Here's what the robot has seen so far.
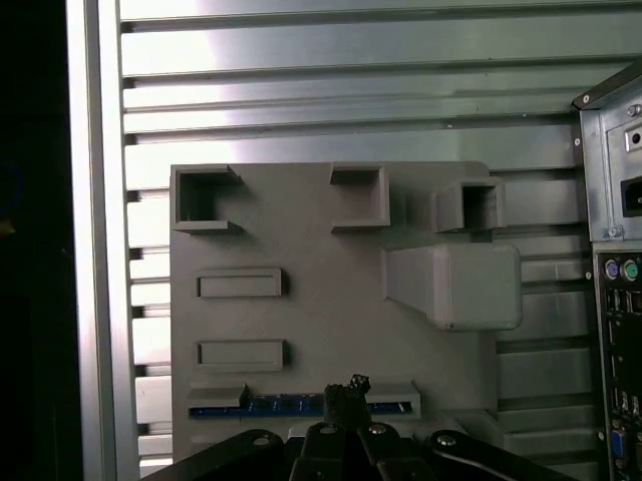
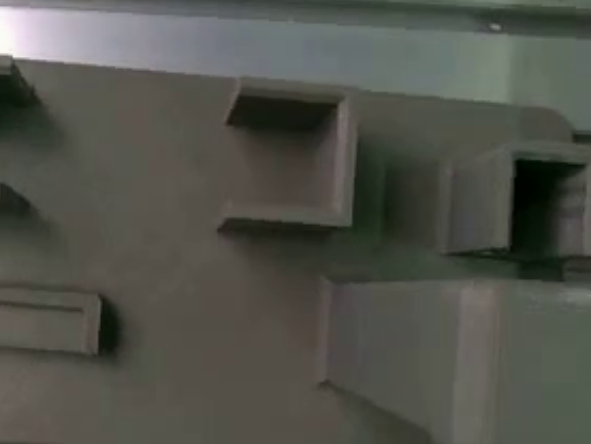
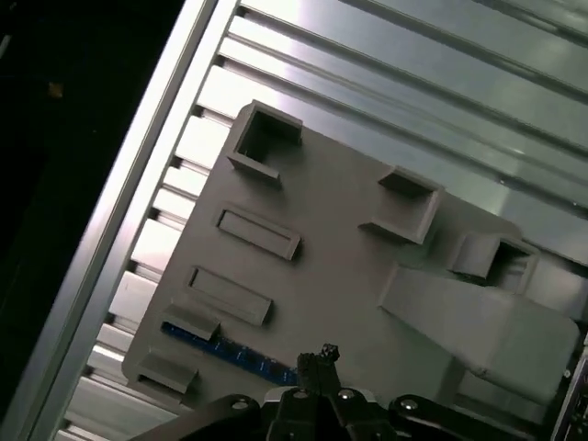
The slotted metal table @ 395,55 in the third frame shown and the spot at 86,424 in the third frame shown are 339mm apart.
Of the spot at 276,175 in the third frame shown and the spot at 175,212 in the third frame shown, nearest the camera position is the spot at 276,175 in the third frame shown.
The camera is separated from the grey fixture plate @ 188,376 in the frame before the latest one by 256mm.
